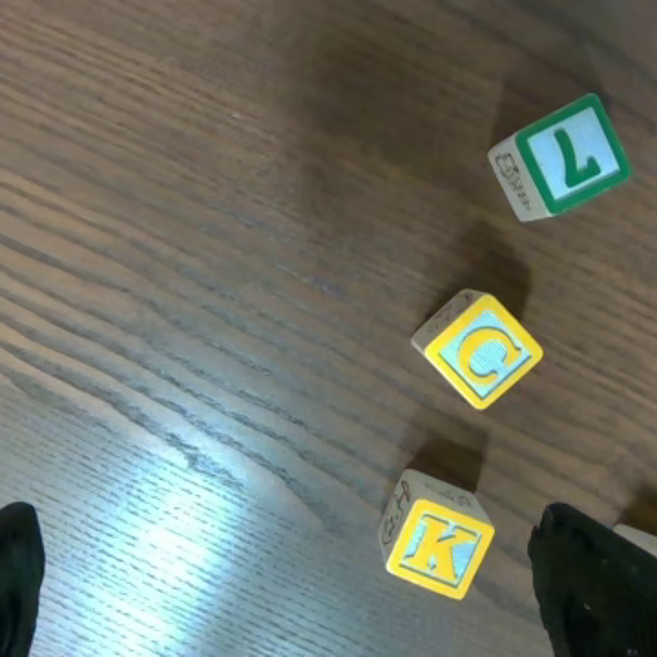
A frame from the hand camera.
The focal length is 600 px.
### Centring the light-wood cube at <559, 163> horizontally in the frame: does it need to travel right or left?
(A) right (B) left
B

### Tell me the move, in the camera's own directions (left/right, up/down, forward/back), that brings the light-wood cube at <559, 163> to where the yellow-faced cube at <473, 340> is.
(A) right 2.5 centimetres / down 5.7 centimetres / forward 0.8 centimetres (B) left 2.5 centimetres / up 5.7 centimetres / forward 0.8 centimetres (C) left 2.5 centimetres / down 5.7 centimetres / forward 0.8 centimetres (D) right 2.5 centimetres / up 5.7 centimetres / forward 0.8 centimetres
C

